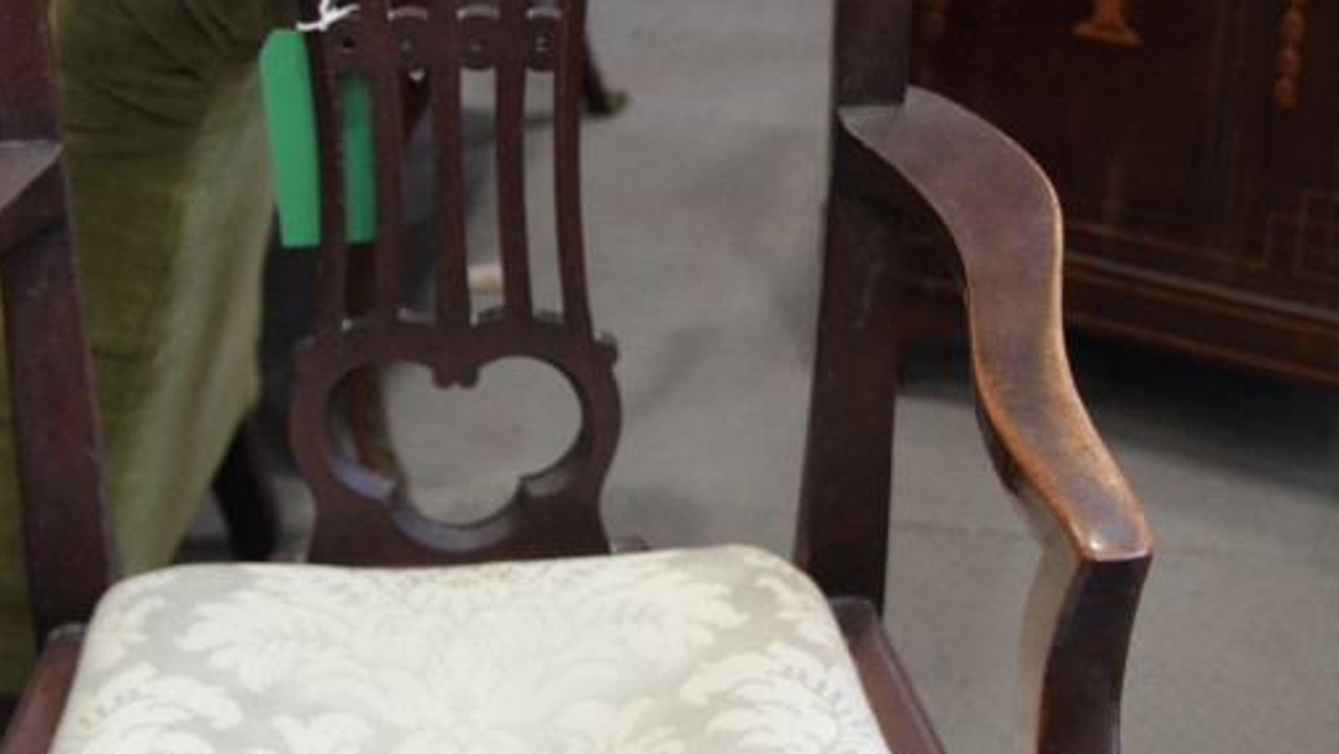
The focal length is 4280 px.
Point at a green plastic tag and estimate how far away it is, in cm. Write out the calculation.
Position in the image: (304, 146)
Opposite edges: (285, 32), (349, 241)
Apparent size = √((349 − 285)² + (241 − 32)²) = 219 px
Physical size ≈ 10.4 cm
Distance = focal length × physical size ÷ apparent size = 4280 × 10.4 ÷ 219 = 203.3 cm
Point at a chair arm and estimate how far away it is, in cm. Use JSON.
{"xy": [1055, 504], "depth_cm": 170.8}
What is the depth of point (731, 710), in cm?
192.6
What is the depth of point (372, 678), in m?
1.984
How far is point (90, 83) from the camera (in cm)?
221.3
